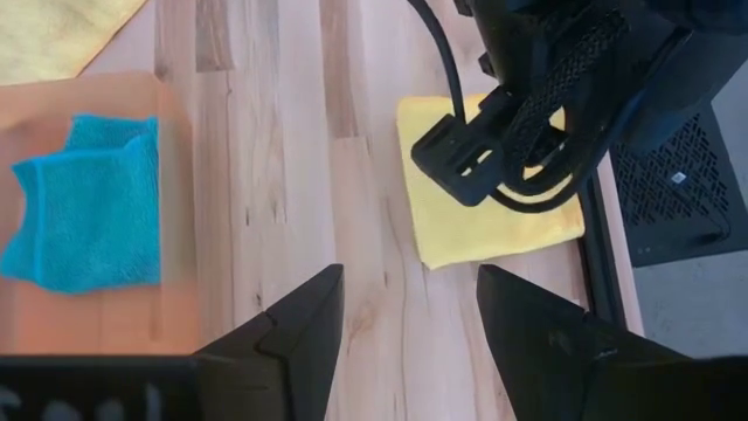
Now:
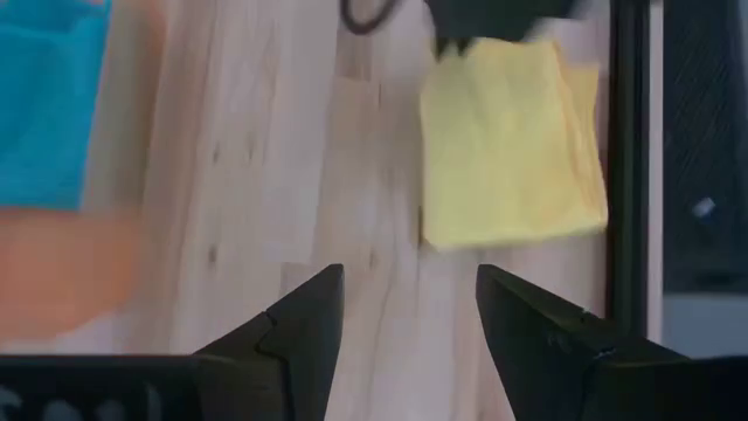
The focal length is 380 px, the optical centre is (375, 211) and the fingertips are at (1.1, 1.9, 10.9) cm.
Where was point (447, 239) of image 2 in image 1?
[441, 259]
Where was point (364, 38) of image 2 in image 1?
[346, 99]
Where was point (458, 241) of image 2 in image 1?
[452, 260]
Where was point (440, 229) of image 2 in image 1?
[433, 251]
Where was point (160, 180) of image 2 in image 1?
[208, 247]
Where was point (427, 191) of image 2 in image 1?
[416, 222]
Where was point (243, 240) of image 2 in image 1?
[281, 282]
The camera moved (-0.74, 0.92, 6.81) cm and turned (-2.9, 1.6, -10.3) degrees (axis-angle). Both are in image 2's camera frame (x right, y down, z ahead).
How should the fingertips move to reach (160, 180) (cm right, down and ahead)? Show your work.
In image 1: (208, 247)
Lens distortion: small
Without the rotation = (208, 247) rotated by (2.9, -1.6, 10.3) degrees = (193, 196)
Parallax in x = 193 - 160 = 33 px
Pixels from centre = 193 - 375 = -182 px
Depth = (focal length × move right - pixels from centre × move ahead) / parallax = (380 × (-0.74) - (-182) × 6.81) / 33 = (-281.2 - (-1239.42)) / 33 = 958.22 / 33 = 29.0 cm
Right of the camera = (x - centre x) × depth / focal length = (160 - 375) × 29.0 / 380 = -16.4 cm
Down from the camera = (y - centre y) × depth / focal length = (180 - 211) × 29.0 / 380 = -2.4 cm
Offset = (right, down, depth) - fingertips = (-16.4, -2.4, 29.0) - (1.1, 1.9, 10.9) = (-17.5, -4.3, 18.1) cm
If I closed now, would that point be between the fingertips? no
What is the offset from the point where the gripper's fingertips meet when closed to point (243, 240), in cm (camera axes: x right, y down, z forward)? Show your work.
In image 1: (281, 282)
Lens distortion: small
Without the rotation = (281, 282) rotated by (2.9, -1.6, 10.3) degrees = (261, 244)
Parallax in x = 261 - 243 = 18 px
Pixels from centre = 261 - 375 = -114 px
Depth = (focal length × move right - pixels from centre × move ahead) / parallax = (380 × (-0.74) - (-114) × 6.81) / 18 = (-281.2 - (-776.34)) / 18 = 495.14 / 18 = 27.5 cm
Right of the camera = (x - centre x) × depth / focal length = (243 - 375) × 27.5 / 380 = -9.6 cm
Down from the camera = (y - centre y) × depth / focal length = (240 - 211) × 27.5 / 380 = 2.1 cm
Offset = (right, down, depth) - fingertips = (-9.6, 2.1, 27.5) - (1.1, 1.9, 10.9) = (-10.7, 0.2, 16.6) cm
If I closed now, would that point be between the fingertips? no
